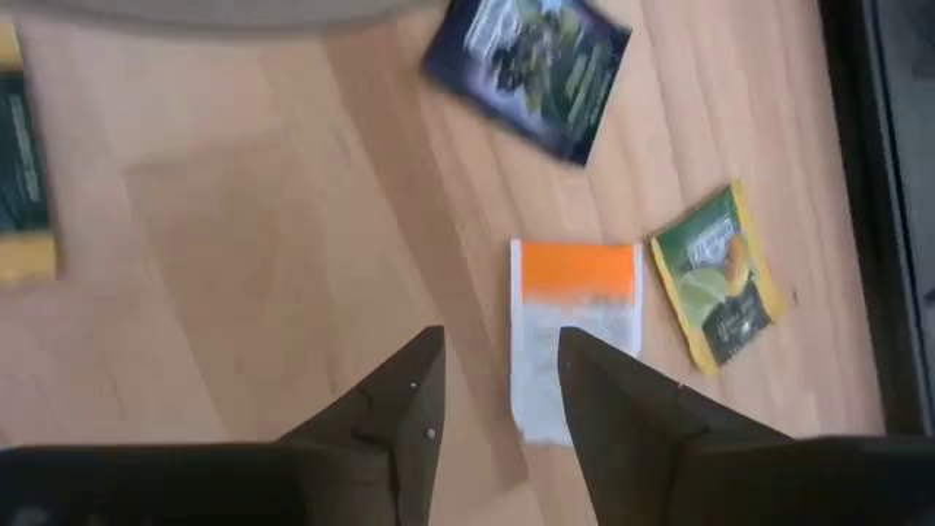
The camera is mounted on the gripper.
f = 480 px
side offset the yellow-green tea sachet @ (719, 284) - Right by 11.3 cm.
gripper advance to level with the yellow-green tea sachet @ (719, 284) - 11.5 cm.
